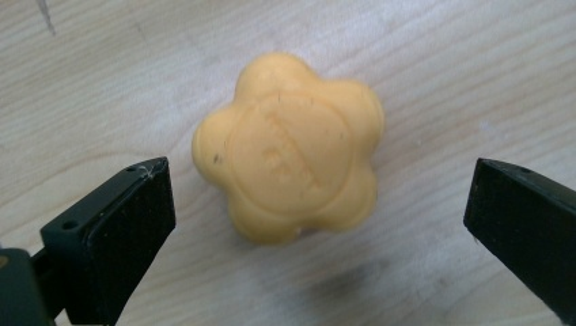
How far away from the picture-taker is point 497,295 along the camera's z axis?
0.127m

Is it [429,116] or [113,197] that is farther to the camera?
[429,116]

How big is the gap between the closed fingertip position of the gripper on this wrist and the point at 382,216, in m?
0.040

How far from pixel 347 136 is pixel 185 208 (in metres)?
0.080

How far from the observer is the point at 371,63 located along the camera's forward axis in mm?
119

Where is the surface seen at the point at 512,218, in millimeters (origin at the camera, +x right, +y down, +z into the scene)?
(57, 14, 74)

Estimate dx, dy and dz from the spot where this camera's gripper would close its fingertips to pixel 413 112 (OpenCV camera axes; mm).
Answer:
(42, -23, 9)

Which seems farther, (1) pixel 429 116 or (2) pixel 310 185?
(1) pixel 429 116

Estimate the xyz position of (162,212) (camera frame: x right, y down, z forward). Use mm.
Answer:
(-35, 14, 81)

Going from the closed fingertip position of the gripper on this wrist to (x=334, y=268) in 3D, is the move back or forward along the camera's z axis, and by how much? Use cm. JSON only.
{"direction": "forward", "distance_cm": 1.9}

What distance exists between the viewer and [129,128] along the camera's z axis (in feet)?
0.421

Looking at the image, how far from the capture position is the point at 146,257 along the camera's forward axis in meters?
0.074

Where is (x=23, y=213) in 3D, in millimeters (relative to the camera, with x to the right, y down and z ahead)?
(-123, 24, 136)

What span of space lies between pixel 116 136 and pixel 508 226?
146mm

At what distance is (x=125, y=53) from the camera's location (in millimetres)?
124

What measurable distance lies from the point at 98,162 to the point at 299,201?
9.8 centimetres

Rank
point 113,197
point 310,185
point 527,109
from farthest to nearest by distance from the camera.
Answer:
point 527,109
point 310,185
point 113,197

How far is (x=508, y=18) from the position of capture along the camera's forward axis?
4.48 inches

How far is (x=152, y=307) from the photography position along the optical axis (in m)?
0.138

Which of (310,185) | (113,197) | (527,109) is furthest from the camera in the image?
(527,109)

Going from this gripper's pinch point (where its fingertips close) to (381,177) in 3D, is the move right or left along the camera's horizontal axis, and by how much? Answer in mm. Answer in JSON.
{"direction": "right", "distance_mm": 29}

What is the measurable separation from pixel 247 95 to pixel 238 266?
79 millimetres

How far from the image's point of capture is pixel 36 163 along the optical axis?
0.437 feet

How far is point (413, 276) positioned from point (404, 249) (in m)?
0.013

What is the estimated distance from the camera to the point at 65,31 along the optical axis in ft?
0.410

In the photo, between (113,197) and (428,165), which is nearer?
(113,197)

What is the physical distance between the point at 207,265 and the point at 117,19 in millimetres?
113
